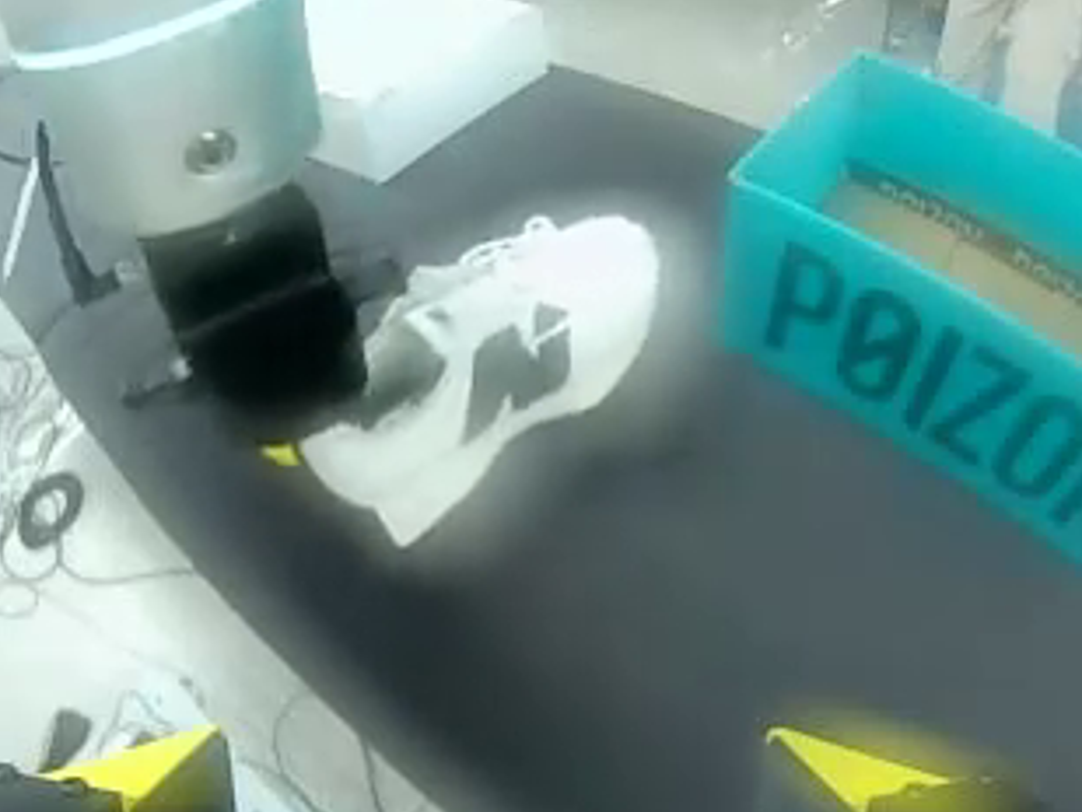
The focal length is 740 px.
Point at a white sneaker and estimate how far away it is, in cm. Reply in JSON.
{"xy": [533, 323], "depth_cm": 44.3}
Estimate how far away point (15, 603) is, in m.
1.399
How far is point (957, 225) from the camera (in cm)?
59.7
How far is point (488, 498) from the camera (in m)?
0.521
